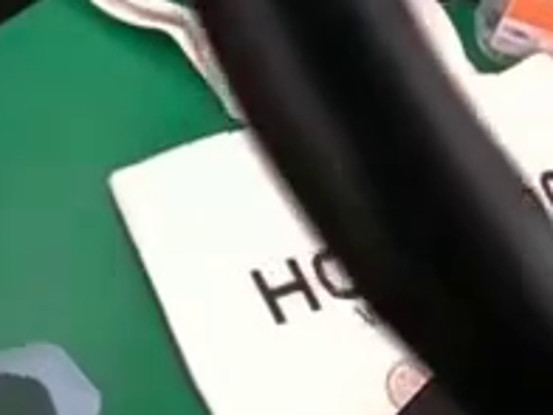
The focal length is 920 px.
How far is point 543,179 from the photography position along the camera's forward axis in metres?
0.490

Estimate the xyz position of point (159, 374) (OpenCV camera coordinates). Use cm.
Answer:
(-4.9, 7.2, 40.2)

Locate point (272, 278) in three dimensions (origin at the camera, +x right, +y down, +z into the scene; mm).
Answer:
(-1, 33, 434)

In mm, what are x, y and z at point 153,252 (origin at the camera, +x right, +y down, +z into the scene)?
(-55, 21, 432)

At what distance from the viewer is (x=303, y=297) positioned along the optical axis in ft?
1.415

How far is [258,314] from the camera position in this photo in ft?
1.386

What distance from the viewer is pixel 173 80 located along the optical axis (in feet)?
1.619

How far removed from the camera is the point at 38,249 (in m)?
0.425

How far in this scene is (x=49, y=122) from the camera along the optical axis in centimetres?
46.5

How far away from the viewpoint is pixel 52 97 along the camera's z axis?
1.557 feet

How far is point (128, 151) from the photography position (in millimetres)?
464

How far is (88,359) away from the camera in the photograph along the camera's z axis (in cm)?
40.0
